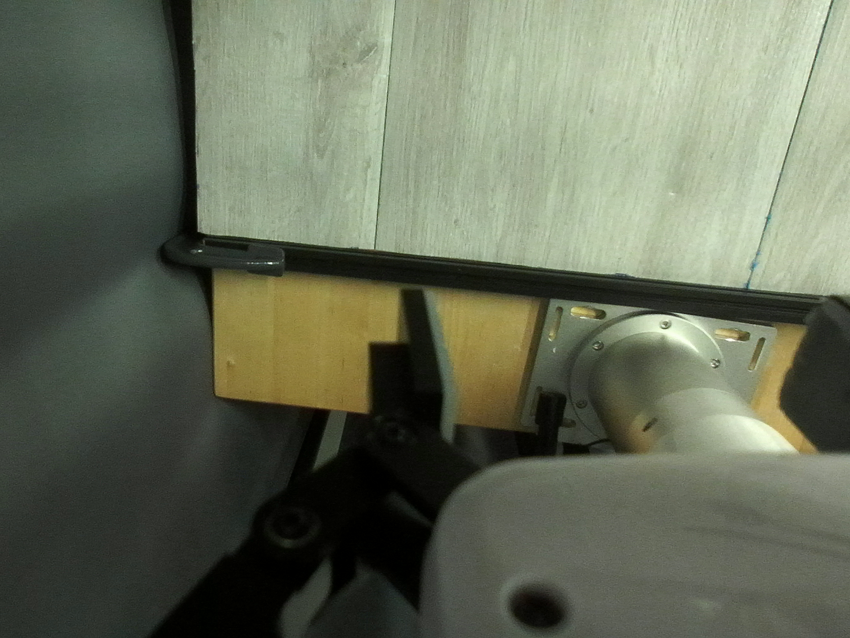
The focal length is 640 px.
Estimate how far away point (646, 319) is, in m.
0.52
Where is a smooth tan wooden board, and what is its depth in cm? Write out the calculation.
Position in the image: (593, 114)
Endpoints: (386, 108), (787, 143)
Size in pixels = sqrt((787 - 386)^2 + (143 - 108)^2) = 403 px
Actual size: about 30.4 cm
Distance from the camera = focal length * actual size / size in pixels = 640 * 30.4 / 403 = 48.3 cm
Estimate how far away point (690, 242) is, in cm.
51.1
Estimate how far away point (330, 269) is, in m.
0.54
